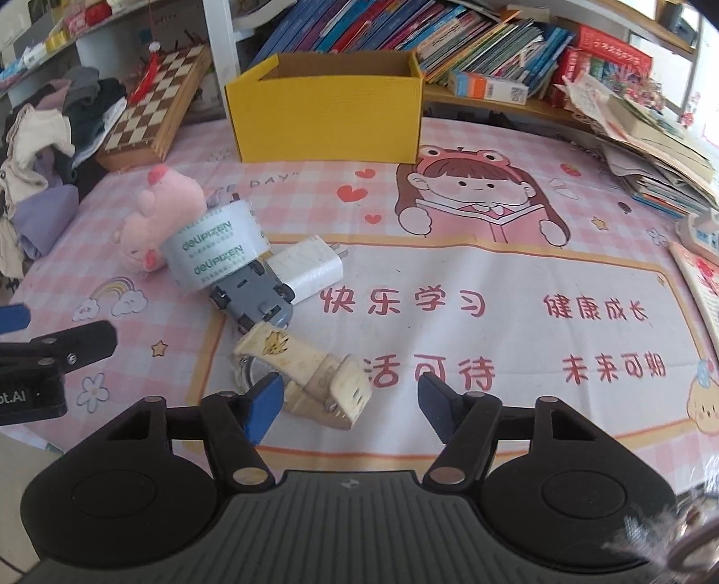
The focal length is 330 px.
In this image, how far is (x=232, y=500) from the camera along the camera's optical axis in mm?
49

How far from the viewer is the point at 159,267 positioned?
0.29 meters

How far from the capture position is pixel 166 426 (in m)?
0.07

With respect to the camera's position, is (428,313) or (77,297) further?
(77,297)

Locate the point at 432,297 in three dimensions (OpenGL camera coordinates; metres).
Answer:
(0.069, 0.001, -0.269)

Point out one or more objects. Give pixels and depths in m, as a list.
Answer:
- box [327, 121]: 0.368 m
- watch [300, 378]: 0.158 m
- worktop [494, 279]: 0.281 m

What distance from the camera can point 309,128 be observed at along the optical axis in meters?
0.38

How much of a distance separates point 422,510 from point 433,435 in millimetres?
167

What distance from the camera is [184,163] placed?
448mm

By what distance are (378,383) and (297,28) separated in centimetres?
63.4

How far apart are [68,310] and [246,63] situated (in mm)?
541

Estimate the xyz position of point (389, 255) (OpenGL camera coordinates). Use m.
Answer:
(0.039, 0.039, -0.302)

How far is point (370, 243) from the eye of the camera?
12.32 inches

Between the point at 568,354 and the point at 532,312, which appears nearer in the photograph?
the point at 568,354

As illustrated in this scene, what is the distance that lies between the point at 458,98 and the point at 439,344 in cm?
48.6

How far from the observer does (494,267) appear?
28.9 cm

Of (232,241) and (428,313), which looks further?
(428,313)

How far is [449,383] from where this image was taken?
8.80 inches
